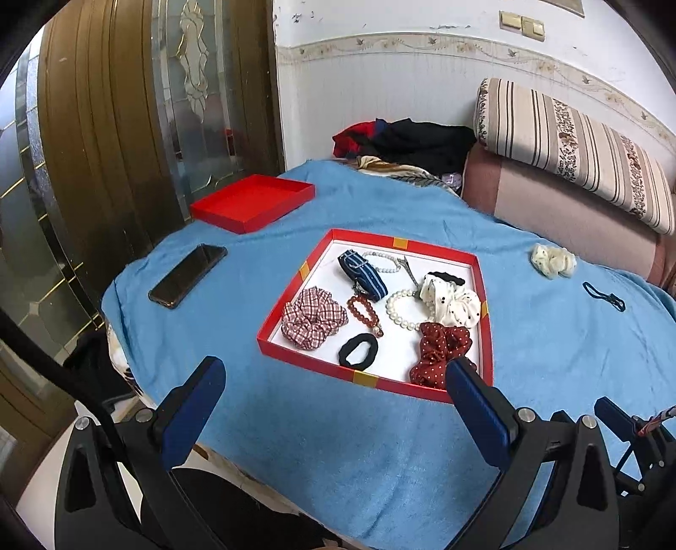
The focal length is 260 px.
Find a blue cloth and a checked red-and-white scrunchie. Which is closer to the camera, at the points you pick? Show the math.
Blue cloth: pixel (393, 470), depth: about 18.6 cm
Checked red-and-white scrunchie: pixel (313, 317), depth: about 29.4 cm
Depths: 18.6 < 29.4
Closer: blue cloth
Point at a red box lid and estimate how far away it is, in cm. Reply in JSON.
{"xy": [254, 201], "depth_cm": 62.4}
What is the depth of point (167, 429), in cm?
5.6
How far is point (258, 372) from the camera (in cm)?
26.9
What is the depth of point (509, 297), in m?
0.35
